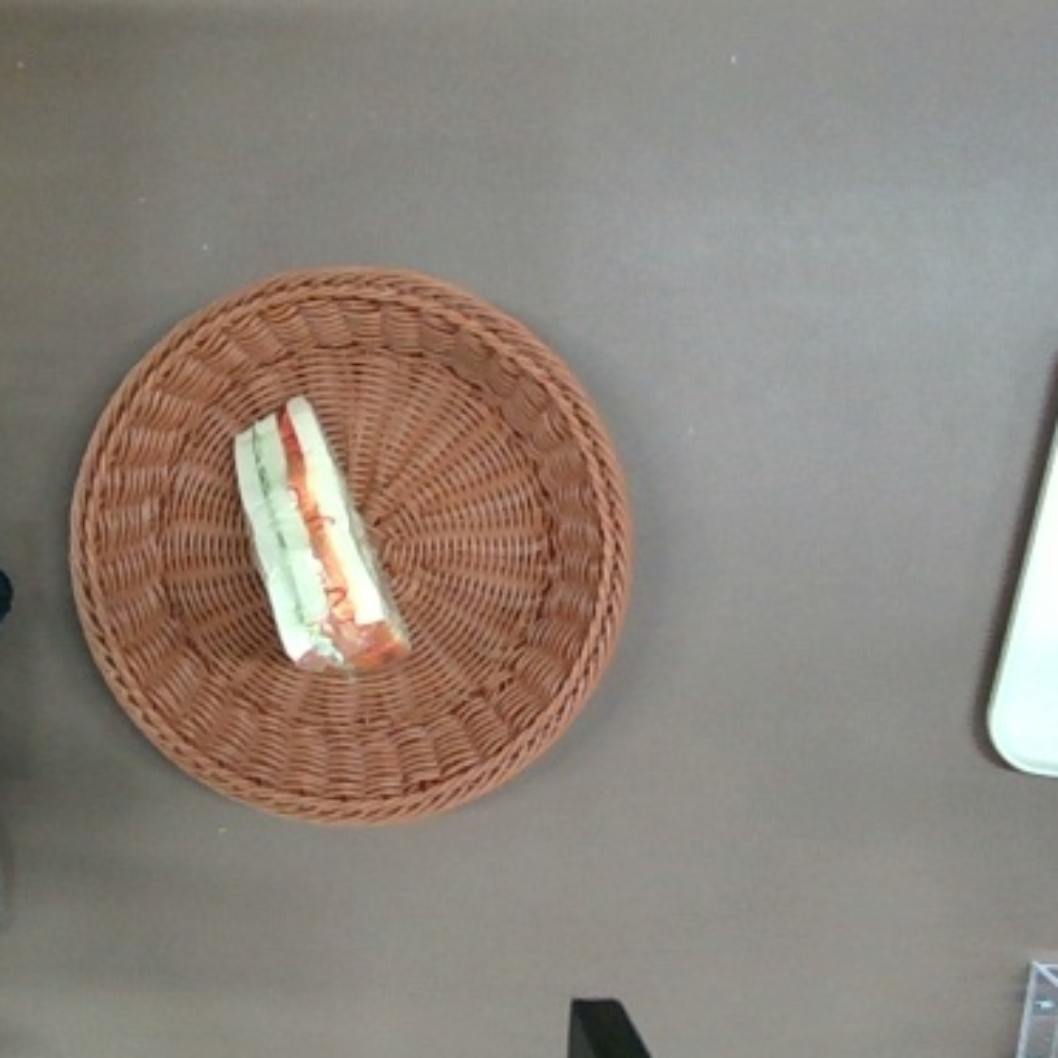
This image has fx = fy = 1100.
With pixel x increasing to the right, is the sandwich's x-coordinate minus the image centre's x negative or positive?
Negative.
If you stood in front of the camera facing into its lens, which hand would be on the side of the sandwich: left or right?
Right.
